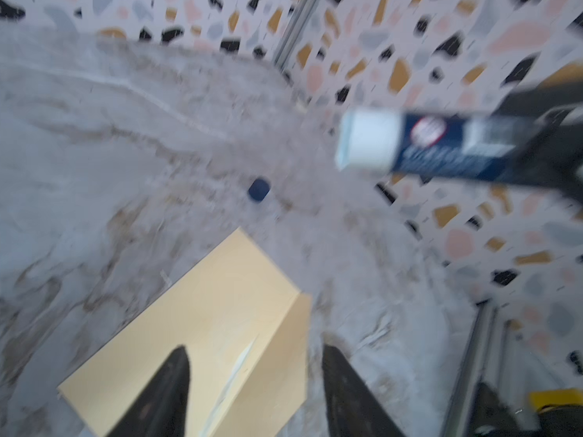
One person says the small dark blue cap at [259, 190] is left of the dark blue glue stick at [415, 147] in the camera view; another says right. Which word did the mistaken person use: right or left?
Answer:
right
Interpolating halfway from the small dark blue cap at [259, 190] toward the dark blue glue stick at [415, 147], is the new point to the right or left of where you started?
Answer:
right
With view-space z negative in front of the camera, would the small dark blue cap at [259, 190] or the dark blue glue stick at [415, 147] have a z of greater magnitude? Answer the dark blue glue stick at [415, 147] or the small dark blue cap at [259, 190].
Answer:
the small dark blue cap
